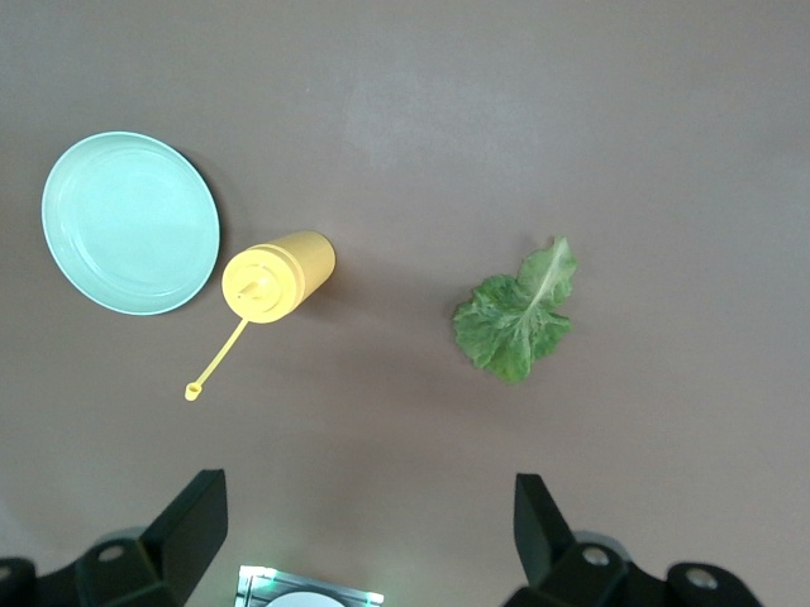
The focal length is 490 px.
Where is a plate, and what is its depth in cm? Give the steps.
Position in the image: (130, 221)
Edge pixels: (63, 156), (198, 291)
Size in the image = √((198 - 63)² + (291 - 156)²) = 191 px
Actual size ≈ 20.0 cm
Depth = focal length × actual size / size in the image = 490 × 20.0 / 191 = 51.3 cm
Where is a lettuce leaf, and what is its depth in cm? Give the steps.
Position in the image: (508, 328)
Edge pixels: (470, 361), (575, 262)
Size in the image = √((575 - 470)² + (361 - 262)²) = 144 px
Actual size ≈ 16.0 cm
Depth = focal length × actual size / size in the image = 490 × 16.0 / 144 = 54.4 cm
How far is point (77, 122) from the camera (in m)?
0.533
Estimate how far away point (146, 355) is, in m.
0.593
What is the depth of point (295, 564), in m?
0.651
